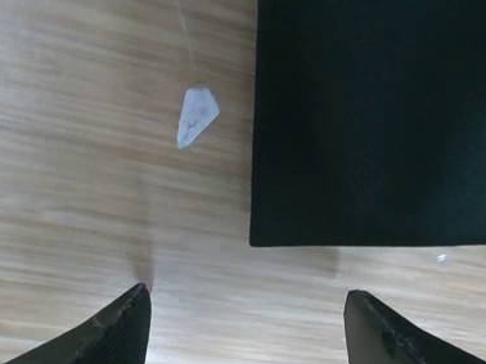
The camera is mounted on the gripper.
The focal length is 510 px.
> How far must the end effector move forward until its tips are level with the black fabric at pixel (464, 84)? Report lengths in m. Reply in plain English.
Looks like 0.031 m.
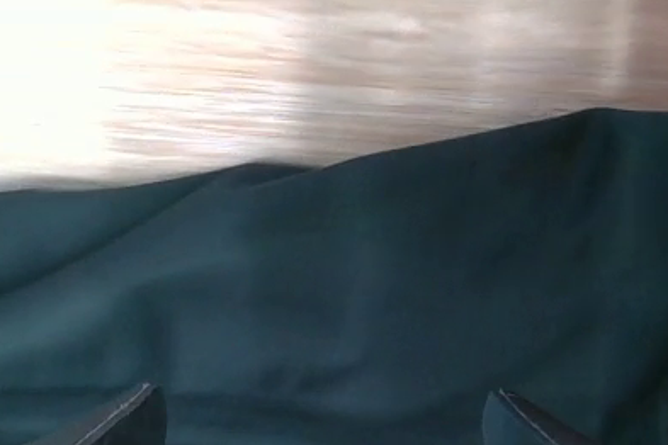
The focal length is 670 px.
> How far must the end effector move forward until its tips are level with the black fabric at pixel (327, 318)? Report lengths in m. Reply in plain English.
Looks like 0.049 m.
